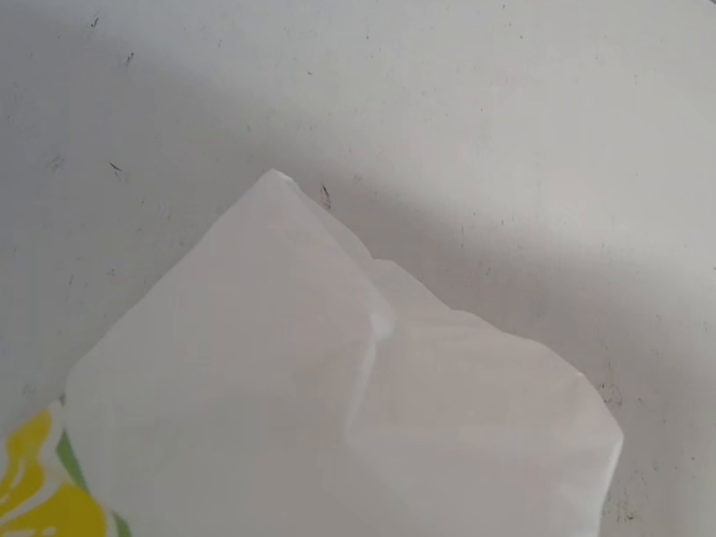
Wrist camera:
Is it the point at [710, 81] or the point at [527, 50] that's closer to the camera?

the point at [527, 50]

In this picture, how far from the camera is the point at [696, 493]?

303mm

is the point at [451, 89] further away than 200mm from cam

yes

